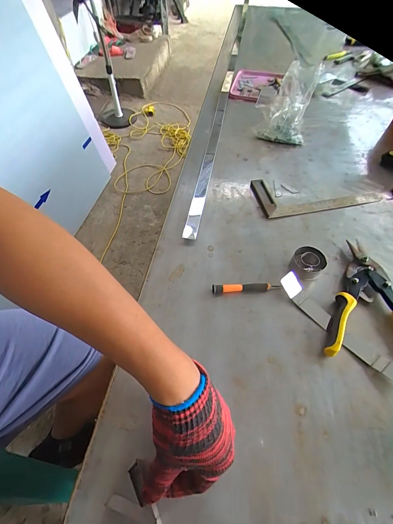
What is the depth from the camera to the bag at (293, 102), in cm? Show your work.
Opposite edges: (297, 59), (273, 142)
Real size across the view ≈ 23.9 cm
Apparent size = √((297 - 273)² + (142 - 59)²) = 86 px
Focal length ≈ 280 px
Distance = focal length × real size / apparent size = 280 × 23.9 / 86 = 77.8 cm
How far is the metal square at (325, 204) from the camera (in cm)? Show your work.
Opposite edges: (250, 183), (384, 199)
Real size across the view ≈ 29.5 cm
Apparent size = √((384 - 250)² + (199 - 183)²) = 135 px
Distance = focal length × real size / apparent size = 280 × 29.5 / 135 = 61.2 cm
